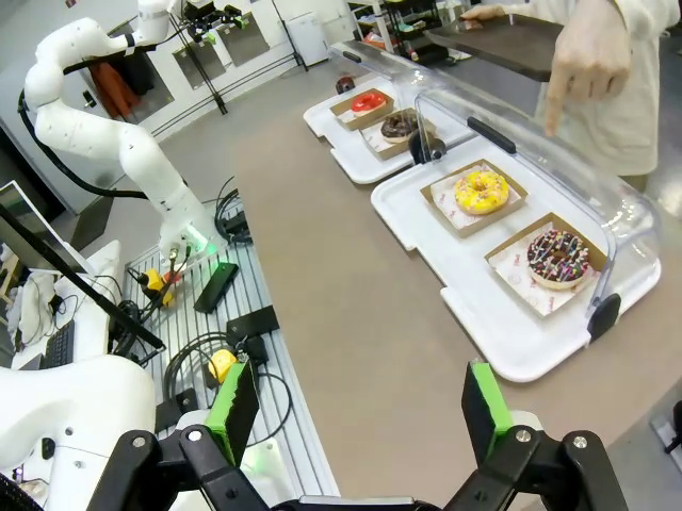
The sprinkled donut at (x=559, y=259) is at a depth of 47.9 cm.
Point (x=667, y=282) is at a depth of 42.0 cm.
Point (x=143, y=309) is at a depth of 95.5 cm.
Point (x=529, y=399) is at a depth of 41.7 cm.
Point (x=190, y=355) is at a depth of 84.1 cm.
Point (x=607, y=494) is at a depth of 6.2 cm.
